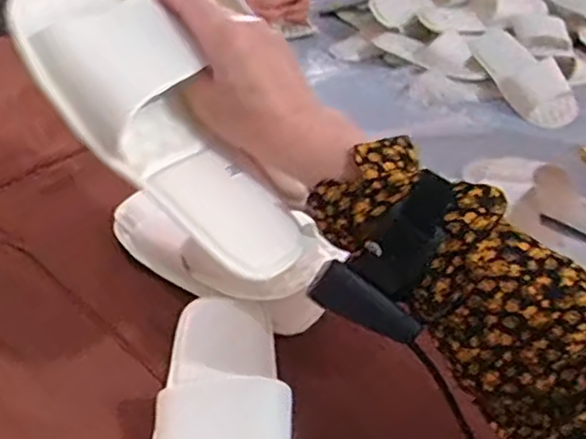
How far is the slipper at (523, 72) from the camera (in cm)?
112.5
